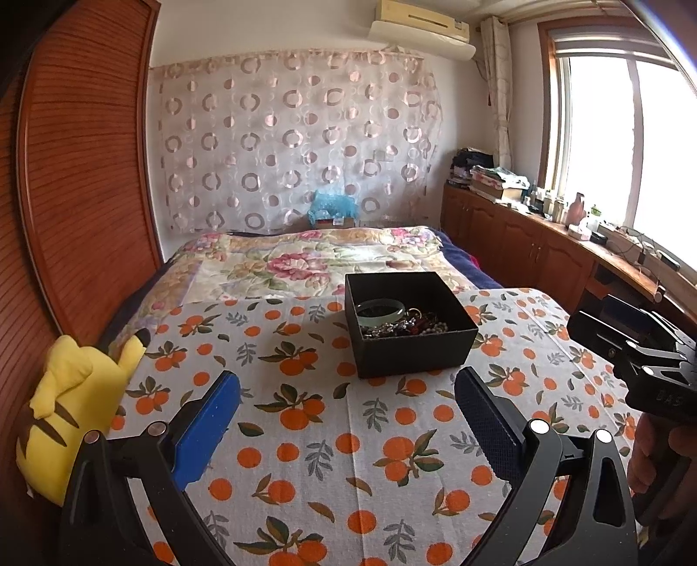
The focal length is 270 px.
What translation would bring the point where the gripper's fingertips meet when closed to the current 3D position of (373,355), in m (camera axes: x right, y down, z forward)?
(0.024, 0.022, 0.122)

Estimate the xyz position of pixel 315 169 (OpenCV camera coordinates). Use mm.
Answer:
(-253, -979, 1898)

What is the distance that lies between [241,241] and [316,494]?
135.3 centimetres

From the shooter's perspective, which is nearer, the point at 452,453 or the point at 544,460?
the point at 544,460

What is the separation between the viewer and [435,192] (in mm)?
2125

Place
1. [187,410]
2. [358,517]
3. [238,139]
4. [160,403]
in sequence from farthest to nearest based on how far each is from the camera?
[238,139], [160,403], [358,517], [187,410]

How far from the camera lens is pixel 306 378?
0.891 feet

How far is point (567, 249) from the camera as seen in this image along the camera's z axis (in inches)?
40.55

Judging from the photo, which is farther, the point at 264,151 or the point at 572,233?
the point at 264,151

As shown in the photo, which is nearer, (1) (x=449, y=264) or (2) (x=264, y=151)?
(1) (x=449, y=264)

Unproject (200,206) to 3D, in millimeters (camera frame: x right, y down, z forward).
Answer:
(-1176, -715, 1817)

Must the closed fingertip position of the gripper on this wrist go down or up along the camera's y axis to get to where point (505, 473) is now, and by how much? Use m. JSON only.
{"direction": "down", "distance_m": 0.019}

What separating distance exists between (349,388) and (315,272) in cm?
86.1

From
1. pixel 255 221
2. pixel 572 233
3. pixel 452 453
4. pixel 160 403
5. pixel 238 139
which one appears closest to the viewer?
pixel 452 453

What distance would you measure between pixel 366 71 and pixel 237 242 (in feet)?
5.292

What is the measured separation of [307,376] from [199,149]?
207.8 centimetres

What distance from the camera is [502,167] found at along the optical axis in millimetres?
1700

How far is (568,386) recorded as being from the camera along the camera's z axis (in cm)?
24.4

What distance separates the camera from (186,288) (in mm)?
857

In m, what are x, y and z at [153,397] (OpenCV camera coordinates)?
(-0.214, 0.111, 0.223)

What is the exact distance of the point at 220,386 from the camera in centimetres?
9.3

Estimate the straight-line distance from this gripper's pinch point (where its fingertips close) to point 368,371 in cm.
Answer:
14.3

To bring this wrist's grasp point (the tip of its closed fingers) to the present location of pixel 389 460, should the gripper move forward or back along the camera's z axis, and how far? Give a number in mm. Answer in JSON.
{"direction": "forward", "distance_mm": 65}

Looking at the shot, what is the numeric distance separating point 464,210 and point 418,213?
42.2 cm

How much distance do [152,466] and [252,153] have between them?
211.0 centimetres

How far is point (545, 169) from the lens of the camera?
4.569 ft

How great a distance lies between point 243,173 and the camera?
1774mm
